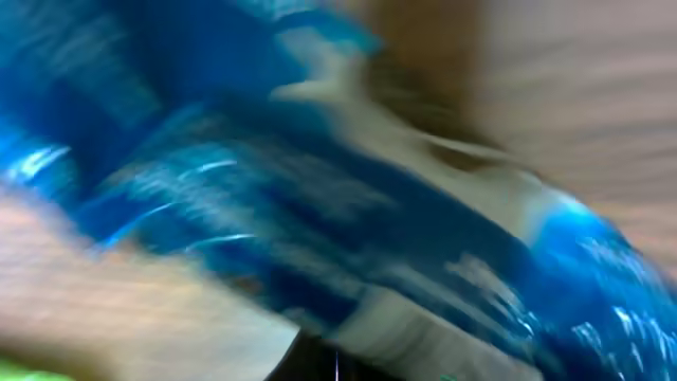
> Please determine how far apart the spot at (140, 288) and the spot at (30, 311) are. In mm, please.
43 mm
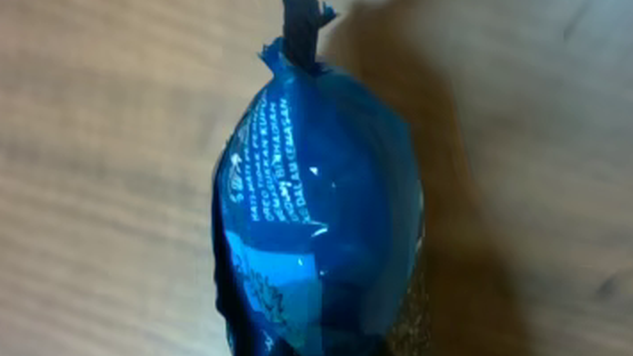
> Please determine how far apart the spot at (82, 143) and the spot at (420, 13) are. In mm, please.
97 mm
